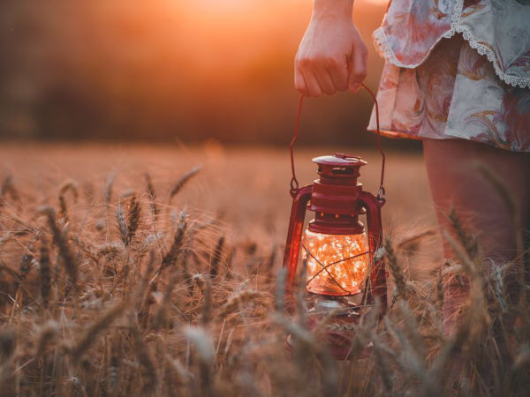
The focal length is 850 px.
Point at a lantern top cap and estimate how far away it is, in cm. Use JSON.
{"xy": [340, 161], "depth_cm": 96.7}
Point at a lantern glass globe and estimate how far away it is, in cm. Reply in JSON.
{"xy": [335, 263], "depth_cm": 97.6}
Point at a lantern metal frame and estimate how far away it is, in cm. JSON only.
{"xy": [338, 220], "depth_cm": 98.2}
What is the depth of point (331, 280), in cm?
102.8
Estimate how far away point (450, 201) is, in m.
1.018
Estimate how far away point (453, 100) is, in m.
0.963
